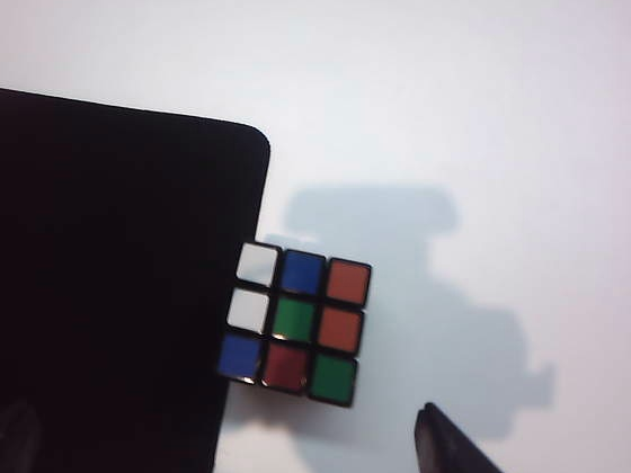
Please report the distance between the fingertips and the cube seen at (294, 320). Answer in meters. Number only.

0.12

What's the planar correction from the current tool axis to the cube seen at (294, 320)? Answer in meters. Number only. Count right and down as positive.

(0.01, 0.06)

